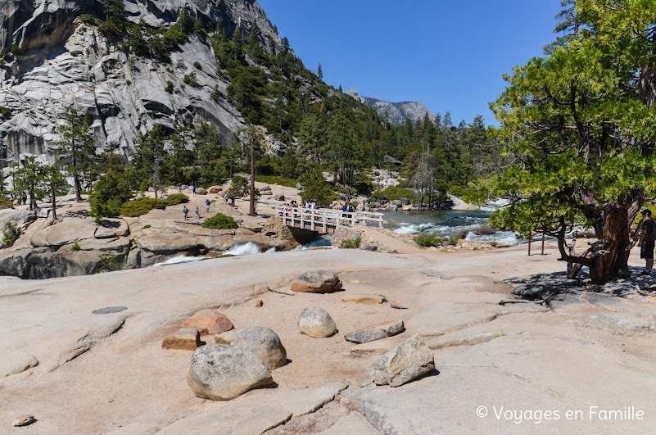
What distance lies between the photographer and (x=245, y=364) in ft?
18.6

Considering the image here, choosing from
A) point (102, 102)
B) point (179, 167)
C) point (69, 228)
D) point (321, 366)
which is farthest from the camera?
point (102, 102)

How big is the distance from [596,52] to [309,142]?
73721 mm

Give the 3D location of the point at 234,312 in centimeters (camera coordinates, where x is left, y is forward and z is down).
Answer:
(259, 1012, 263)

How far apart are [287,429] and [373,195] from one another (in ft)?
224

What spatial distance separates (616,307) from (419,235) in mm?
16269

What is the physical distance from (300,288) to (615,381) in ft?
28.9

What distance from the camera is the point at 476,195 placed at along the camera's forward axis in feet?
29.9

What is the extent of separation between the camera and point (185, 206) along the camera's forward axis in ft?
124

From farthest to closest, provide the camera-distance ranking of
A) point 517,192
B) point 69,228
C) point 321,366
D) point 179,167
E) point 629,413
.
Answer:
1. point 179,167
2. point 69,228
3. point 517,192
4. point 321,366
5. point 629,413

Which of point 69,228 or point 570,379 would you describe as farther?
point 69,228

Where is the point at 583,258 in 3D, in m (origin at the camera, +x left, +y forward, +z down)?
(-6.64, 9.49, 1.06)

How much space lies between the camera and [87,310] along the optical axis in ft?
32.8

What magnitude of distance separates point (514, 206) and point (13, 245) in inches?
1443

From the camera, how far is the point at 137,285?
12.9m

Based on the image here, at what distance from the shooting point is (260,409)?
470cm

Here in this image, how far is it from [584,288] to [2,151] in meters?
92.3

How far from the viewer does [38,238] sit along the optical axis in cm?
2858

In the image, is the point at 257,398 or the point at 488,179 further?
the point at 488,179

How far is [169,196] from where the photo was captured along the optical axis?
4309cm

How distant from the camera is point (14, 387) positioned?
605cm

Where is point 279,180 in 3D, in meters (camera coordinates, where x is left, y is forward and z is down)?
(9.11, 68.88, -6.95)

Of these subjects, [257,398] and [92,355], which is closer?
[257,398]
